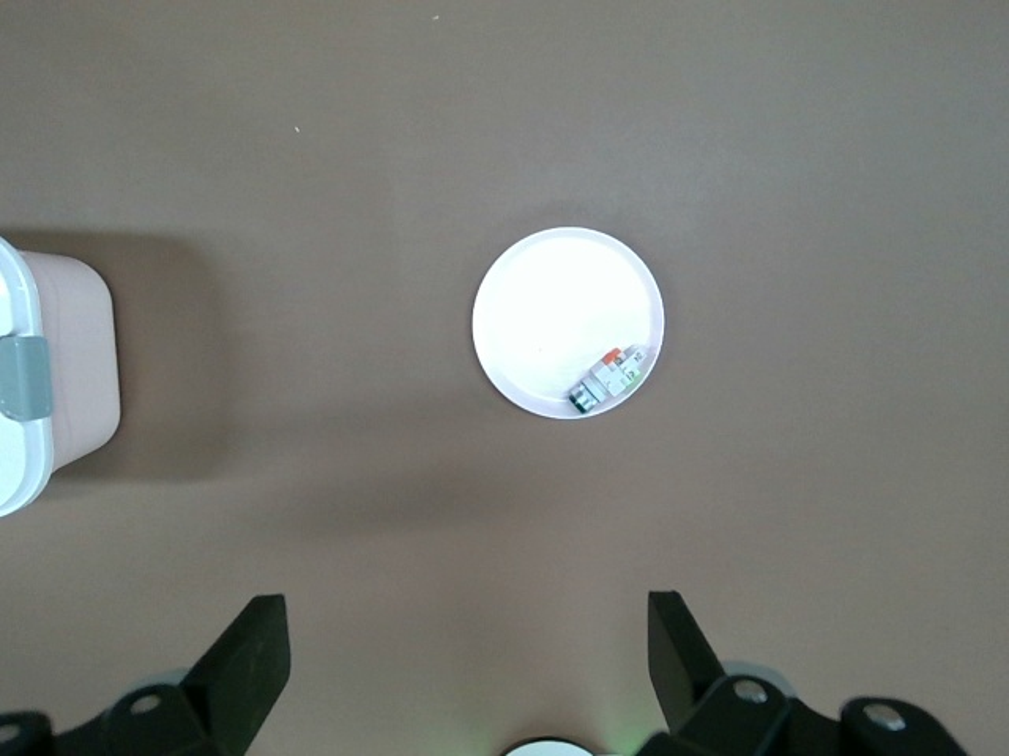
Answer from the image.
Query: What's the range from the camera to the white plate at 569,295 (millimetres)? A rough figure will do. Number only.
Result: 597
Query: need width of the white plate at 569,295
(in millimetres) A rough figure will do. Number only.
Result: 184
